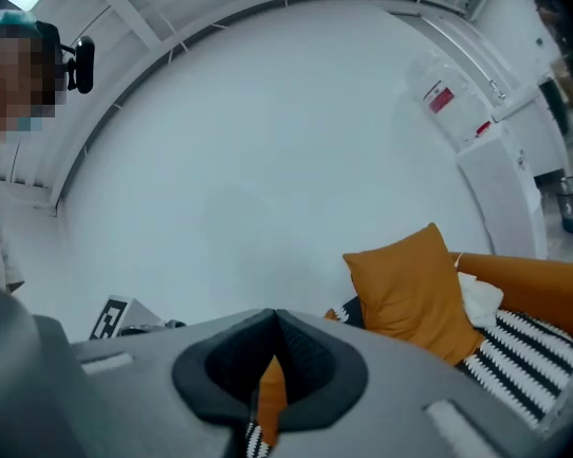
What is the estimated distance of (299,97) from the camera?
0.712m

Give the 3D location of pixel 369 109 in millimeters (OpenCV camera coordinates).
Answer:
(443, -626, 686)

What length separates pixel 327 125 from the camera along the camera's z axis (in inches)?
27.42

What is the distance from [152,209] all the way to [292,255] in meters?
0.823

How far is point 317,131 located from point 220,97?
61.6 centimetres

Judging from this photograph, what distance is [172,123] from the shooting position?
2.495 feet

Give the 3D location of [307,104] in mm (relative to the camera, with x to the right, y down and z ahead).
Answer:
(115, -644, 708)

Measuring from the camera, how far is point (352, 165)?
68.0 cm

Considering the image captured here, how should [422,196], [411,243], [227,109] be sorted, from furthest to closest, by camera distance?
[227,109]
[422,196]
[411,243]

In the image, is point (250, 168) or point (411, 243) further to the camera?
point (250, 168)

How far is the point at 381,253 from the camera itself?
22.77 inches

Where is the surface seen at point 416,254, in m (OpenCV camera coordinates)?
(0.496, 0.094, 0.521)

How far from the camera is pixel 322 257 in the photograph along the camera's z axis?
2.201ft

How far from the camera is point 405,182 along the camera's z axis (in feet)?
2.160

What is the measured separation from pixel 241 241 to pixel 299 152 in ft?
1.594

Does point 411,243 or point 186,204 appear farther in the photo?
point 186,204

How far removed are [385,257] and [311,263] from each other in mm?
298

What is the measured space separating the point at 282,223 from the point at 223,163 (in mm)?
419

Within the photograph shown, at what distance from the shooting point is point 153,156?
0.759 m

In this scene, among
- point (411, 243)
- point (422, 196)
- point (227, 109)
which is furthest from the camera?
point (227, 109)

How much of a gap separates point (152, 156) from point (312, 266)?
113.0cm

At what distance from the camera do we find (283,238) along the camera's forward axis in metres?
0.685
